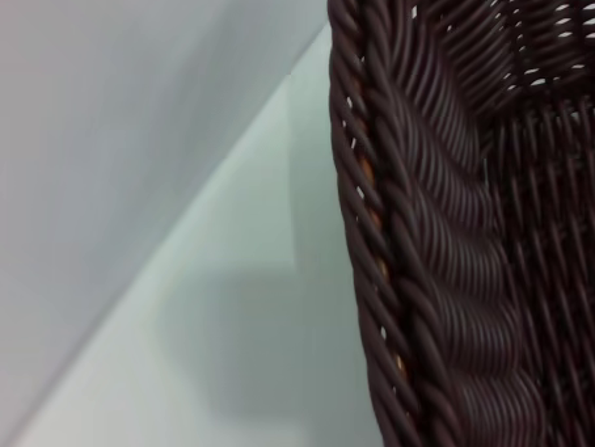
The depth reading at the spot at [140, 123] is 28.6cm.
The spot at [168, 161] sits 30.7cm from the camera.
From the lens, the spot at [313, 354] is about 32.9cm away.
